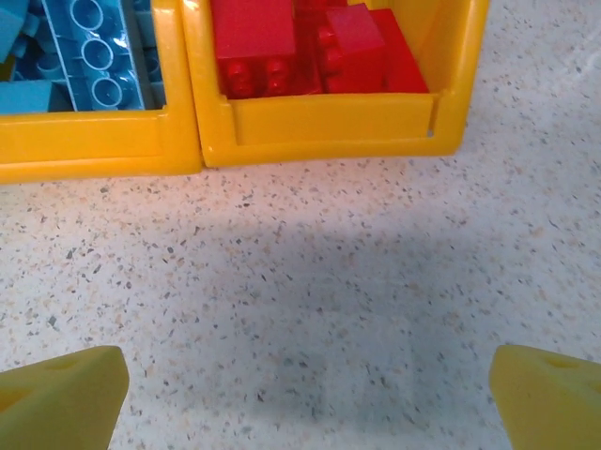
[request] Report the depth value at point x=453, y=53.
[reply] From where the picture was taken, point x=453, y=53 is about 16 cm away.
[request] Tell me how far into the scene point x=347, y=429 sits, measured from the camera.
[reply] From the viewpoint of this photo, point x=347, y=429 is 15 cm away.
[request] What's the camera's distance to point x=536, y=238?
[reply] The image puts point x=536, y=238 at a depth of 19 cm.
